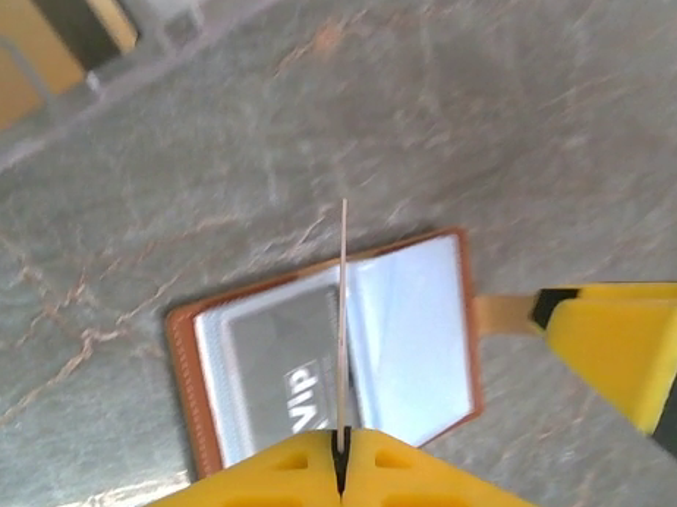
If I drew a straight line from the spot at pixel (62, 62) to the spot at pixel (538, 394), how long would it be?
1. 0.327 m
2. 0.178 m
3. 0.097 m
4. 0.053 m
1
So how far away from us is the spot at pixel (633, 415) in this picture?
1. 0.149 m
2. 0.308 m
1
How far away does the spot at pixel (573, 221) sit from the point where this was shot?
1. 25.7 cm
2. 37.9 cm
2
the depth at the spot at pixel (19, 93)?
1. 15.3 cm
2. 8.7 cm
1
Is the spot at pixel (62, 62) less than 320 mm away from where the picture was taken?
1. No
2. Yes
2
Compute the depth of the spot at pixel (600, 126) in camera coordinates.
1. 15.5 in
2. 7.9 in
1
